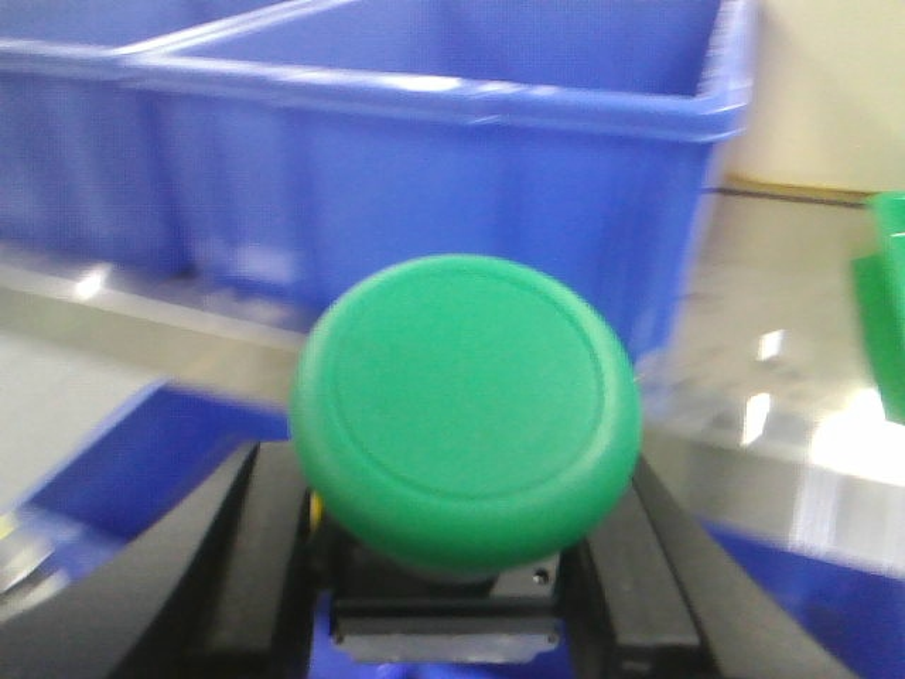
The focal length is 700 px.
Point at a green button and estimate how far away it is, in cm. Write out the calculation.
Location: (467, 413)
Edges: (292, 414), (638, 414)
Span in pixels = 638 − 292 = 346 px
Actual span ≈ 4.1 cm
Depth = focal length × actual span / span in pixels = 700 × 4.1 / 346 = 8.3 cm
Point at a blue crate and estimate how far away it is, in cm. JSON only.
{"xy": [349, 137], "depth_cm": 41.6}
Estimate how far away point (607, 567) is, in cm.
8.4
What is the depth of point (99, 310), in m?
0.494
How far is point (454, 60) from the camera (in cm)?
82.0
